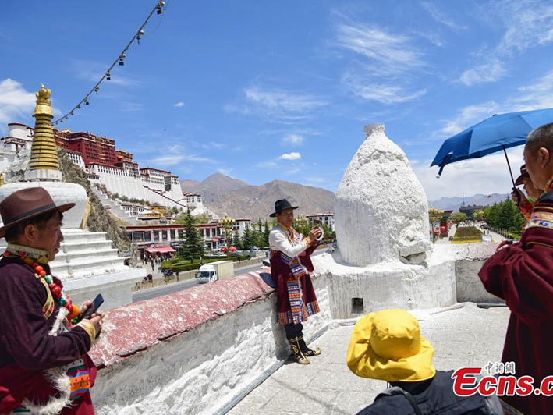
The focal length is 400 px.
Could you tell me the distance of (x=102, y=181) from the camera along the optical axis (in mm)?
79183

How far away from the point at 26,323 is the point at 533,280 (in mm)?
2071

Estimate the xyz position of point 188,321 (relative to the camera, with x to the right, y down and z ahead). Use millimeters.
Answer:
(-723, 938, 3251)

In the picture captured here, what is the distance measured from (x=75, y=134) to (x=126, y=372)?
8667 cm

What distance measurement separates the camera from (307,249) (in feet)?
16.4

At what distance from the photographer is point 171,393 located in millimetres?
3045

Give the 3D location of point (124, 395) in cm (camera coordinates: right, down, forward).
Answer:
(-102, 126, 266)

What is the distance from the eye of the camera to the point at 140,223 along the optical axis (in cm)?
6685

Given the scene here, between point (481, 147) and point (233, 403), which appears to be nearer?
point (233, 403)

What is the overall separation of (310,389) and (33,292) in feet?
9.55

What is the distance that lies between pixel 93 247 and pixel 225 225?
52.9 meters

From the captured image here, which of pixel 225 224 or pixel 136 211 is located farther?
pixel 136 211

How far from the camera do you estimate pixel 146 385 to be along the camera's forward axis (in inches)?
112

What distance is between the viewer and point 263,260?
522 cm

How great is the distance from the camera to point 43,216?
6.33 feet

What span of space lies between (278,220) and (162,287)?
2519cm

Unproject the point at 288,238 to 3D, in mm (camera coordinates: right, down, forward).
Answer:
(140, 369, 4726)

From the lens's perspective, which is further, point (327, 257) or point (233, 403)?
point (327, 257)

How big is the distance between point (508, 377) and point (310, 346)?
3474 mm

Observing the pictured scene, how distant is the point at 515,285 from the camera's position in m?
1.63

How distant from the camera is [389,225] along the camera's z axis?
6.54 metres

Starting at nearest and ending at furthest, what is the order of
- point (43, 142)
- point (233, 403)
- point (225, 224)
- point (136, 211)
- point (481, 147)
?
point (233, 403), point (481, 147), point (43, 142), point (225, 224), point (136, 211)

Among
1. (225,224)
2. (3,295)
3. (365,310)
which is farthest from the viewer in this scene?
(225,224)
